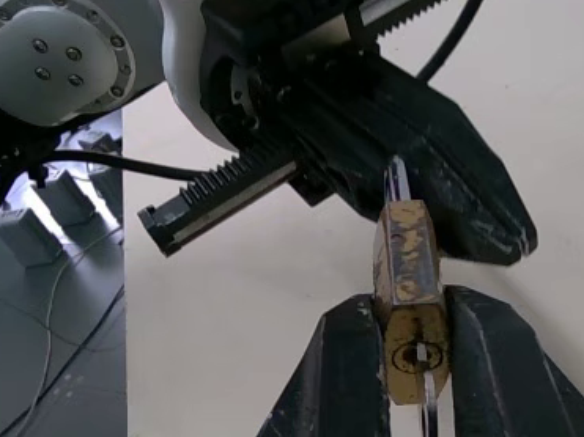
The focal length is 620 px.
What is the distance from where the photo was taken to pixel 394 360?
91 millimetres

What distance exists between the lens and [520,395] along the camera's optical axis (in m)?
0.066

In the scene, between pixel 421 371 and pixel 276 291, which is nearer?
pixel 421 371

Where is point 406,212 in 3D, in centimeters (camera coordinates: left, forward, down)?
(-1.9, 10.3, -0.1)

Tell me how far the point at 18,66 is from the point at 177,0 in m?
0.104

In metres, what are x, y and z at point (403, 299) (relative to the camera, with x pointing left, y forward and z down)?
(-0.016, 0.088, 0.012)

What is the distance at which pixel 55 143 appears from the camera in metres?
0.280

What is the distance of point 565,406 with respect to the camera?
0.065m

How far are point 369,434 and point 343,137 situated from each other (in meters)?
0.092

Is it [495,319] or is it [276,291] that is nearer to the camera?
[495,319]

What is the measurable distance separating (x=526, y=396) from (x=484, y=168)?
5.9 cm

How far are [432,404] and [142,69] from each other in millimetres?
191

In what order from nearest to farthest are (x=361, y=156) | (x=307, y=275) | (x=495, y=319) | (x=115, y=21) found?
(x=495, y=319) → (x=361, y=156) → (x=115, y=21) → (x=307, y=275)

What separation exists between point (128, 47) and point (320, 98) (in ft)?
0.370

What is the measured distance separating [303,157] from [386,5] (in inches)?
1.89

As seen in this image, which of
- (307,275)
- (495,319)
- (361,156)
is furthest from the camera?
(307,275)

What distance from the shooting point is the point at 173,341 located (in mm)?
329

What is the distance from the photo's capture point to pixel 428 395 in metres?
0.093

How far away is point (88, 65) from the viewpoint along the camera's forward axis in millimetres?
239

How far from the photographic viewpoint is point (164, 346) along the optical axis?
0.329 meters

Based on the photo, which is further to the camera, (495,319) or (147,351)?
(147,351)

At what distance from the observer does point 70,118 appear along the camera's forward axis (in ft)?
0.858

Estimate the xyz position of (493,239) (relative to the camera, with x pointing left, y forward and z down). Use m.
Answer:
(-0.036, 0.107, 0.004)
